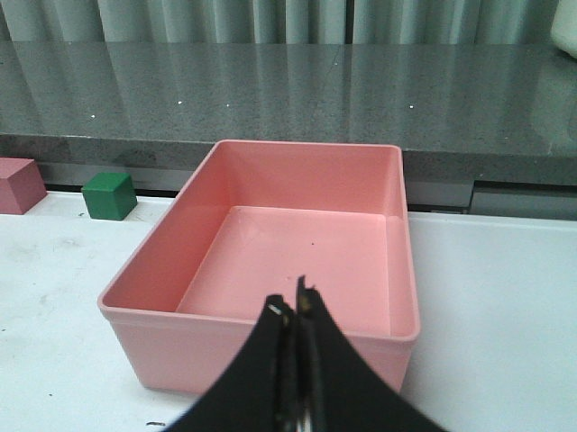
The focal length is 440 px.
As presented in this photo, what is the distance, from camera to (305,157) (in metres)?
0.574

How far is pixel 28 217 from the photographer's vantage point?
637mm

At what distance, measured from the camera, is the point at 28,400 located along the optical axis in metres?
0.385

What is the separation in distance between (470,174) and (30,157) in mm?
629

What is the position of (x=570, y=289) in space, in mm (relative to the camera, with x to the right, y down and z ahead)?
(303, 89, 477)

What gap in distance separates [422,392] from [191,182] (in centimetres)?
30.9

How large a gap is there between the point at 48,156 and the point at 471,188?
0.606 metres

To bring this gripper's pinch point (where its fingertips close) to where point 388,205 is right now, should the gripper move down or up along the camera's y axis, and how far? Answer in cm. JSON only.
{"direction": "up", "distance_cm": 3.2}

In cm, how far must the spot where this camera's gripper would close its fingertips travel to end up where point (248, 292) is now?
37.2

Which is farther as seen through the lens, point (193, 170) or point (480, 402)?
point (193, 170)

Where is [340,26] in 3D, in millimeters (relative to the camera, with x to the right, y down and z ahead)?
(136, -445, 1108)

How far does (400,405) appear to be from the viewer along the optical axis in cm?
6.7

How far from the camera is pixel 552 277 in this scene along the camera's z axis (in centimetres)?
49.3

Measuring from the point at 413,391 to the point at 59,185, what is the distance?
0.591 metres

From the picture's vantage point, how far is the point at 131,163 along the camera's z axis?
0.648 metres

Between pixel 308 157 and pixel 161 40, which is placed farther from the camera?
pixel 161 40

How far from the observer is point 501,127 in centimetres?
62.2

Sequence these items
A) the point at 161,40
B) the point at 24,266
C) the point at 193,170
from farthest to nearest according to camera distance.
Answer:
the point at 161,40 → the point at 193,170 → the point at 24,266

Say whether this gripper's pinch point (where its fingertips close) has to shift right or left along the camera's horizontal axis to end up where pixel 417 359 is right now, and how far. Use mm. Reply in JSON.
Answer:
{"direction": "right", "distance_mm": 117}

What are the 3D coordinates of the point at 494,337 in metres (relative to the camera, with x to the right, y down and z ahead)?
(0.199, 0.125, 0.426)

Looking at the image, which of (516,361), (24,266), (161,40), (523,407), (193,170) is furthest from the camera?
(161,40)

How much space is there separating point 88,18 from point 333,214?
3.331 feet

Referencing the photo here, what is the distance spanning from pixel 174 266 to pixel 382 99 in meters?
0.464

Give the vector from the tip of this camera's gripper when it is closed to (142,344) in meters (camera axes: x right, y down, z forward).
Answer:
(-0.114, 0.076, 0.231)

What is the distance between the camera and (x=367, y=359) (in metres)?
0.312

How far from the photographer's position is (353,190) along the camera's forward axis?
23.17 inches

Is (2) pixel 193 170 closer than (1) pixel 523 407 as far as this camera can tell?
No
